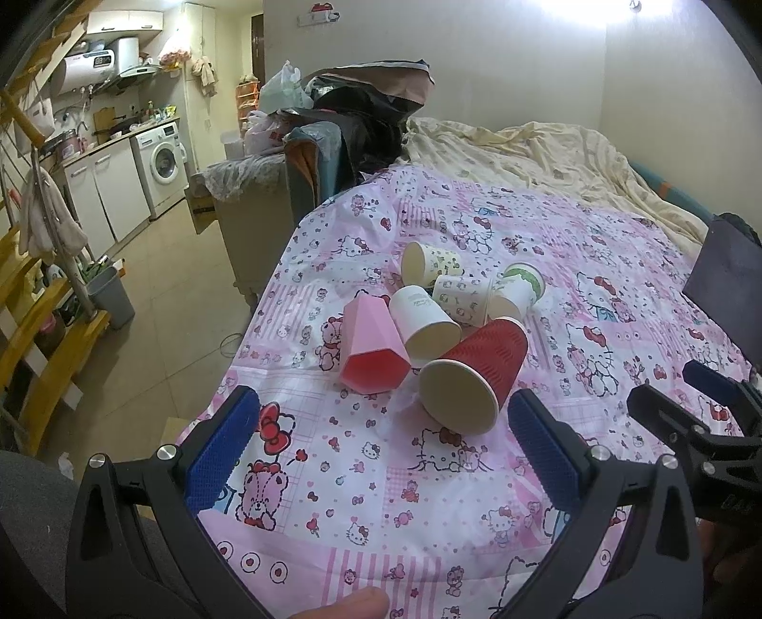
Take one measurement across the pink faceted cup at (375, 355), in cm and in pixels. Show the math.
Physical span: about 10.8 cm
Opposite edges: (374, 394), (378, 297)
Span in the image = sqrt((378 - 374)^2 + (394 - 297)^2) = 97 px
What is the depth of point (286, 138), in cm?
46.2
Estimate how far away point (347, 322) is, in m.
0.31
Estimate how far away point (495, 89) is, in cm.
125.3
